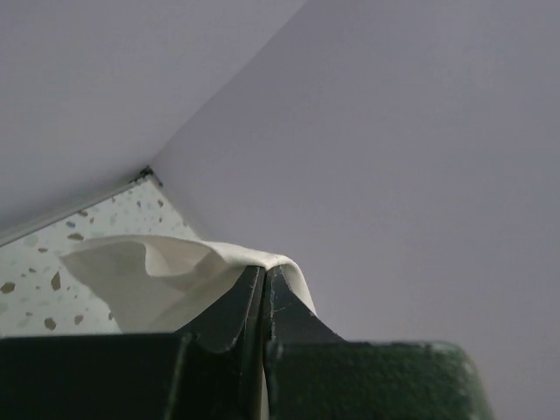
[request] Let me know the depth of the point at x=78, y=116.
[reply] Approx. 41.1 cm
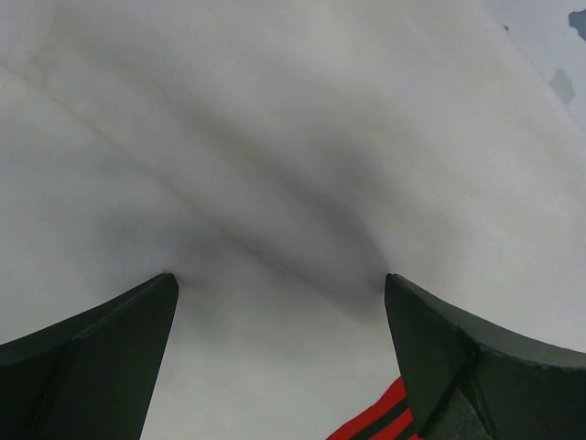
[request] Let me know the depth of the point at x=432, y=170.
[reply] Approx. 14.1 cm
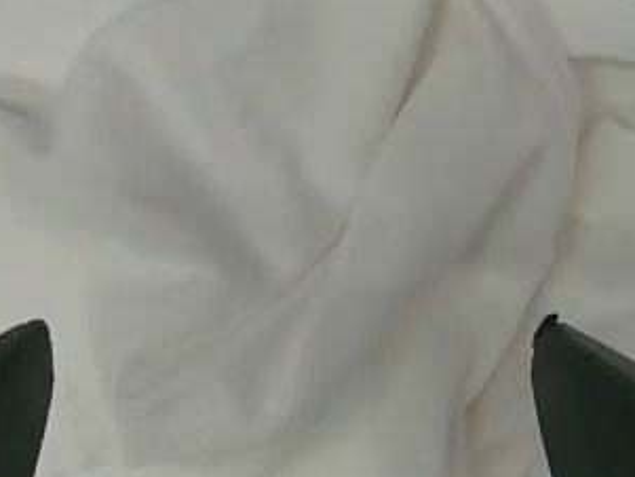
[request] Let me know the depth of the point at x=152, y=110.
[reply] Approx. 25.5 cm
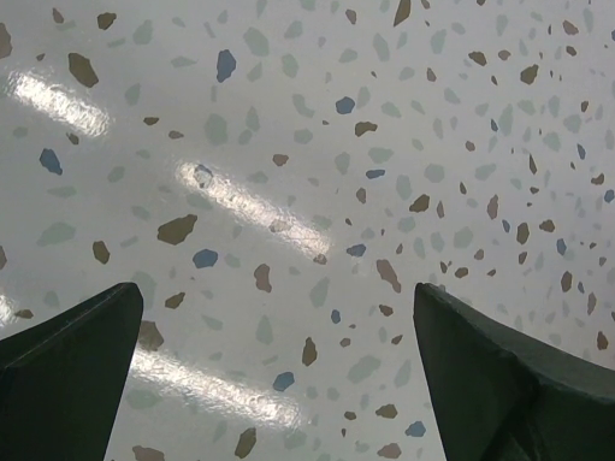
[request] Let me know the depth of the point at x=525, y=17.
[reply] Approx. 40.1 cm
